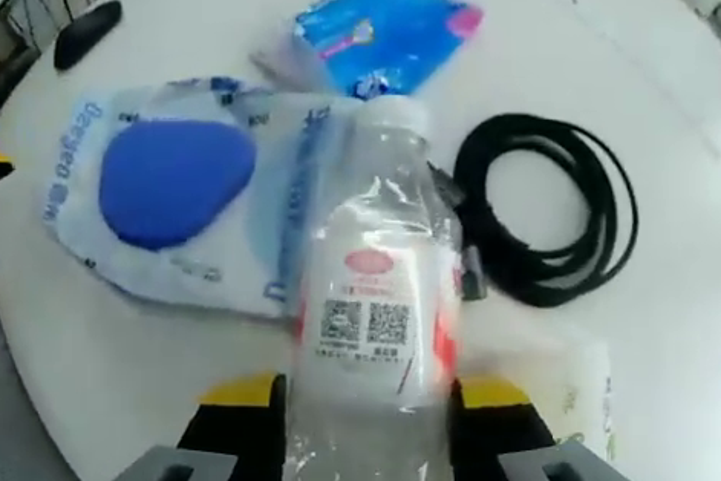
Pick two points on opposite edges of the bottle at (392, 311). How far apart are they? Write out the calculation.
True size ≈ 4.6 cm
Edge pixels: (302, 305), (456, 316)
Apparent size = √((456 - 302)² + (316 - 305)²) = 154 px
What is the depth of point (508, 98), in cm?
17.4
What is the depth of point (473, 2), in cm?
20.3
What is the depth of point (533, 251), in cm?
13.5
